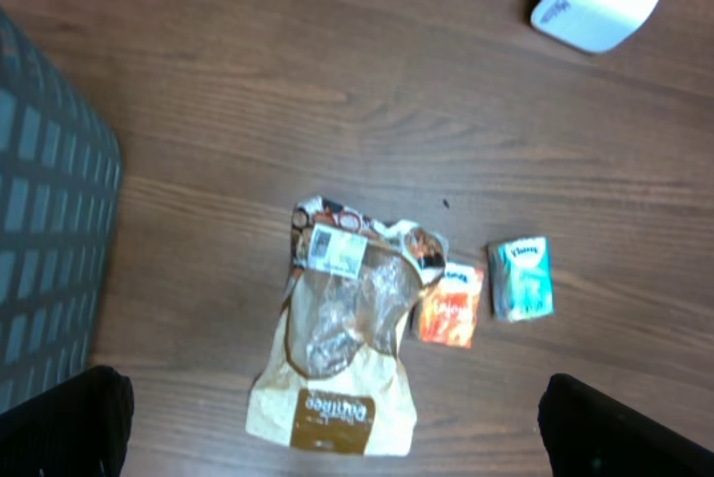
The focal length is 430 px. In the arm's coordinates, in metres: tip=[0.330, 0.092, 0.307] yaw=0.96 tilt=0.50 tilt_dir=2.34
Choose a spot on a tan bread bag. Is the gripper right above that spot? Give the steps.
Tan bread bag: pixel (332, 400)
Spot straight below the gripper: (297, 289)
Error right in the picture ≈ 0.031 m
Error up in the picture ≈ -0.095 m
Picture right, in the arm's axes = (cos(yaw), sin(yaw)) = (cos(0.96), sin(0.96)) = (0.574, 0.819)
Picture up, in the arm's axes = (-sin(yaw), cos(yaw)) = (-0.819, 0.574)
Move = error right × picture right + error up × picture up = 0.031 × (0.574, 0.819) + (-0.095) × (-0.819, 0.574) = (0.096, -0.029) m
Goal = tip + move = (0.330, 0.092) + (0.096, -0.029) = (0.426, 0.063) m
Distance to move = √(0.096² + (-0.029)²) = 0.100 m
Lined up (within 0.02 m)? 0.100 ≥ 0.02, so no
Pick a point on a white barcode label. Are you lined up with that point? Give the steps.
White barcode label: pixel (337, 246)
Spot straight below the gripper: (297, 289)
Error right in the picture ≈ 0.034 m
Error up in the picture ≈ 0.039 m
Picture right, in the arm's axes = (cos(yaw), sin(yaw)) = (cos(0.96), sin(0.96)) = (0.574, 0.819)
Picture up, in the arm's axes = (-sin(yaw), cos(yaw)) = (-0.819, 0.574)
Move = error right × picture right + error up × picture up = 0.034 × (0.574, 0.819) + 0.039 × (-0.819, 0.574) = (-0.012, 0.050) m
Goal = tip + move = (0.330, 0.092) + (-0.012, 0.050) = (0.318, 0.142) m
Distance to move = √((-0.012)² + 0.050²) = 0.051 m
Lined up (within 0.02 m)? 0.051 ≥ 0.02, so no
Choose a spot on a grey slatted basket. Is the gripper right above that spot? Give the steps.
Grey slatted basket: pixel (13, 157)
Spot straight below the gripper: (297, 289)
Error right in the picture ≈ -0.142 m
Error up in the picture ≈ 0.075 m
Picture right, in the arm's axes = (cos(yaw), sin(yaw)) = (cos(0.96), sin(0.96)) = (0.574, 0.819)
Picture up, in the arm's axes = (-sin(yaw), cos(yaw)) = (-0.819, 0.574)
Move = error right × picture right + error up × picture up = -0.142 × (0.574, 0.819) + 0.075 × (-0.819, 0.574) = (-0.143, -0.073) m
Goal = tip + move = (0.330, 0.092) + (-0.143, -0.073) = (0.187, 0.019) m
Distance to move = √((-0.143)² + (-0.073)²) = 0.161 m
Lined up (within 0.02 m)? 0.161 ≥ 0.02, so no
